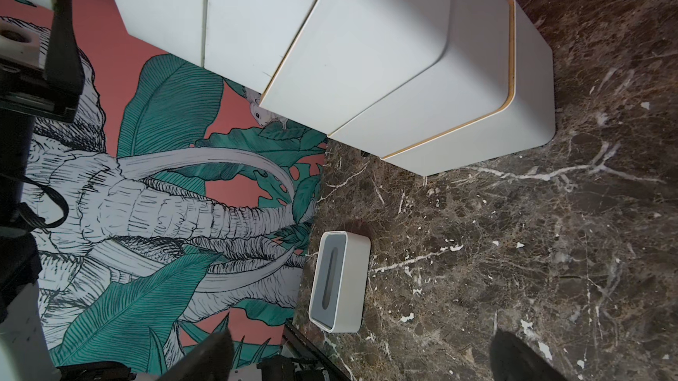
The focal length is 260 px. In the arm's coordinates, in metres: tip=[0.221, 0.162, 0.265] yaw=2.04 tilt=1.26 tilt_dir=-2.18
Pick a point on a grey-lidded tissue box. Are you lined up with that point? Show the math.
Grey-lidded tissue box: at (337, 280)
Where the gripper would land, going straight down: (608, 355)
Error right in the image ≈ -0.362 m
Error up in the image ≈ 0.118 m
Image right, in the arm's axes = (cos(yaw), sin(yaw)) = (cos(2.04), sin(2.04)) = (-0.452, 0.892)
Image up, in the arm's axes = (-sin(yaw), cos(yaw)) = (-0.892, -0.452)
Move = error right × image right + error up × image up = -0.362 × (-0.452, 0.892) + 0.118 × (-0.892, -0.452) = (0.058, -0.376) m
Goal = tip + move = (0.221, 0.162) + (0.058, -0.376) = (0.279, -0.214) m
Distance to move = √(0.058² + (-0.376)²) = 0.380 m
Lined up (within 0.02 m)? 0.380 ≥ 0.02, so no
